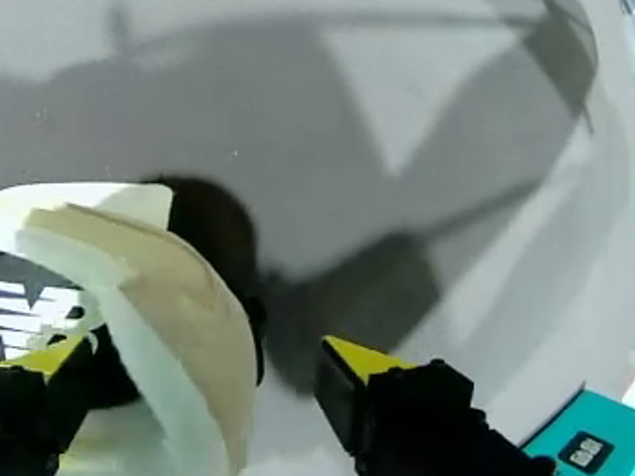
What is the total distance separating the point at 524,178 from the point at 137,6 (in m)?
0.277

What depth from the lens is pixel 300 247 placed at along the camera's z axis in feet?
0.618

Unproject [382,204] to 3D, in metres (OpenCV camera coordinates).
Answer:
(0.035, -0.017, 0.207)

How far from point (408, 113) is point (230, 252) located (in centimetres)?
12.4

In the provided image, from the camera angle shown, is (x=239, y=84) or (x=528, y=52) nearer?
(x=239, y=84)

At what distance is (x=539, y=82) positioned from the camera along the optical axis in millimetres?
274

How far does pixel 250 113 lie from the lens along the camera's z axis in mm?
169

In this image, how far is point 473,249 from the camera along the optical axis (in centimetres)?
24.5

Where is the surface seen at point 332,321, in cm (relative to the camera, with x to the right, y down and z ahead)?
(0.9, 4.3, 20.2)

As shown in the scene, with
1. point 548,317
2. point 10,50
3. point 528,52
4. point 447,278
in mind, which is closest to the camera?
point 10,50

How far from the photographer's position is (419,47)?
0.689 feet

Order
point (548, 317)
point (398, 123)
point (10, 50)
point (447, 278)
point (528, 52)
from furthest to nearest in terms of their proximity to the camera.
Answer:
point (548, 317) → point (528, 52) → point (447, 278) → point (398, 123) → point (10, 50)

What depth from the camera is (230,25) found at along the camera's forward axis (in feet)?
0.523

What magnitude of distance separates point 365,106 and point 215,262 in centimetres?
10.9

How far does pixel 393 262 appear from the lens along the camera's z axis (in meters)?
0.215

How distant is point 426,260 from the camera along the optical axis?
8.91 inches

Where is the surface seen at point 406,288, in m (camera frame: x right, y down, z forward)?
(0.052, 0.029, 0.222)

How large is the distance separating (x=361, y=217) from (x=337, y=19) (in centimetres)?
10.5

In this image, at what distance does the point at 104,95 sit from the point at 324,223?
0.118m

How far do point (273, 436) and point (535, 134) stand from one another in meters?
0.282

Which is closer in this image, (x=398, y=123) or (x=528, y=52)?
(x=398, y=123)

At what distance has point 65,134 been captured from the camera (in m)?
0.134

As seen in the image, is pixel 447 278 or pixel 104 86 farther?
pixel 447 278
